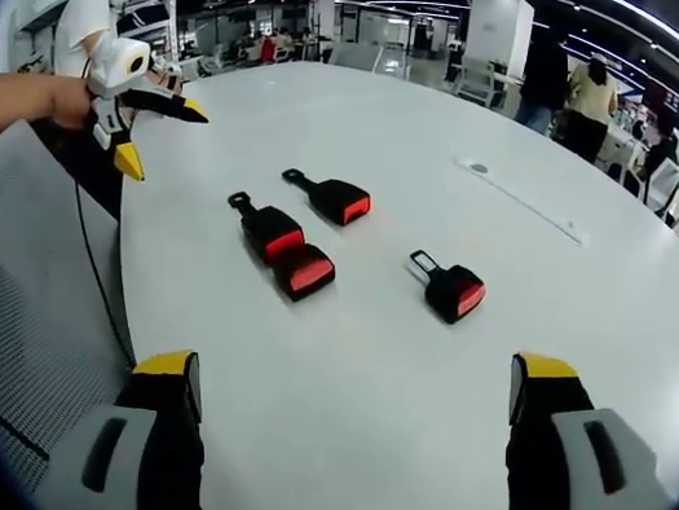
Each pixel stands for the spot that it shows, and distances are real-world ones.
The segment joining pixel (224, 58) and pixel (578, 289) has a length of 6288mm.
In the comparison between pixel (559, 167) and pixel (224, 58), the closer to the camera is pixel (559, 167).
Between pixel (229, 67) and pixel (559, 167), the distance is 5443mm.
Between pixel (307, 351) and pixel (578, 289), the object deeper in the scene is pixel (578, 289).
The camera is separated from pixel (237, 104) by 746mm.
